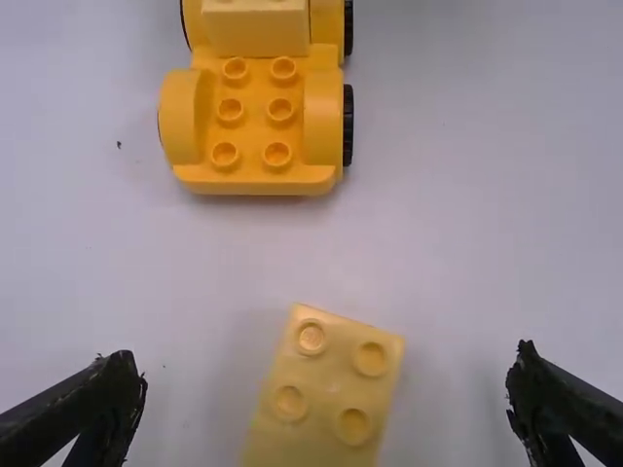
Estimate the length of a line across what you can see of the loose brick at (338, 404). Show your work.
Physical size ≈ 3.2 cm
Endpoints: (263, 383), (386, 418)
Size in pixels = √((386 − 263)² + (418 − 383)²) = 128 px
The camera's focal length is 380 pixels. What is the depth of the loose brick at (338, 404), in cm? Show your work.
Depth = focal length × physical size ÷ size in pixels = 380 × 3.2 ÷ 128 = 9.5 cm
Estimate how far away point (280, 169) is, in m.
0.116
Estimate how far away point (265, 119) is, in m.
0.122
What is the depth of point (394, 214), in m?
0.131
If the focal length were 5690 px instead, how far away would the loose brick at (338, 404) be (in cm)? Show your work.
Depth = focal length × physical size ÷ size in pixels = 5690 × 3.2 ÷ 128 = 142.2 cm
